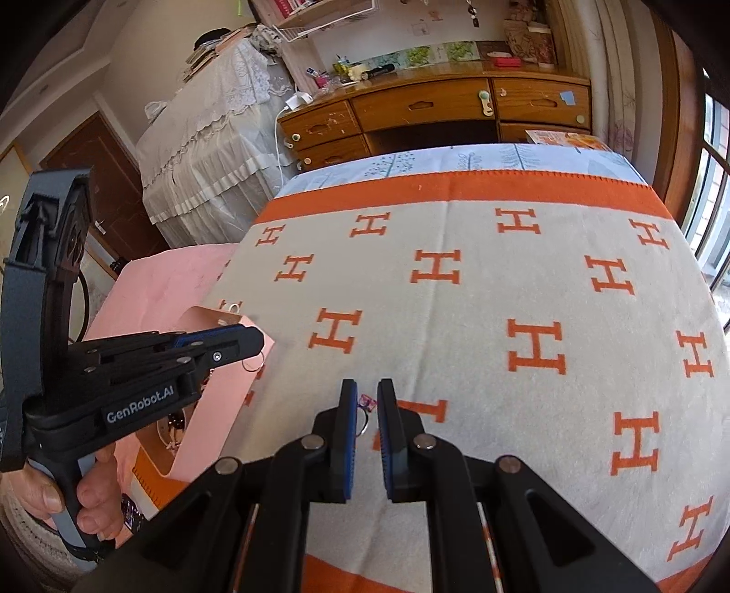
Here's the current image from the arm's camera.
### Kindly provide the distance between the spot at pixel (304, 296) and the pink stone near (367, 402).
Somewhere around 14.3cm.

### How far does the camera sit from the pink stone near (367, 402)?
Close to 20.4cm.

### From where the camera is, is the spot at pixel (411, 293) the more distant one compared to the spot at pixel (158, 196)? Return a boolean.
False

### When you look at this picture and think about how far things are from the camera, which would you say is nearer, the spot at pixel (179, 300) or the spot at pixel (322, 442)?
It looks like the spot at pixel (322, 442) is nearer.

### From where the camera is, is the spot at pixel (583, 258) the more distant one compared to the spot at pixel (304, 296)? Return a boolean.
False

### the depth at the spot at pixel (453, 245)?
Roughly 26.4cm from the viewpoint.

